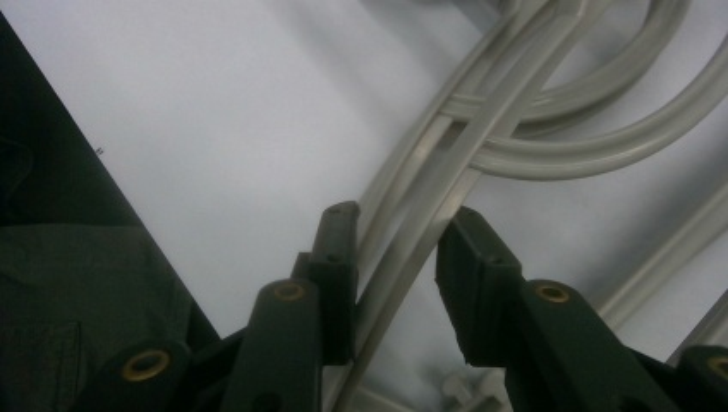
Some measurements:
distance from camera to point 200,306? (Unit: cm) It's roughly 15.2 centimetres from the lens.
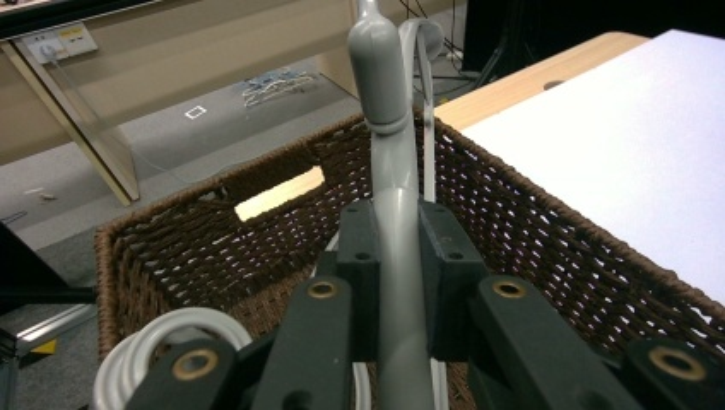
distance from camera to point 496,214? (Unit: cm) It's roughly 27.9 centimetres from the lens.
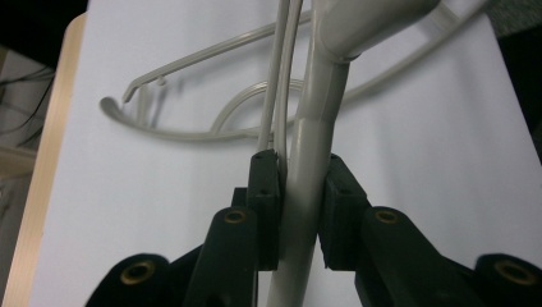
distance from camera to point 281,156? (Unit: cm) It's roughly 10.6 centimetres from the lens.
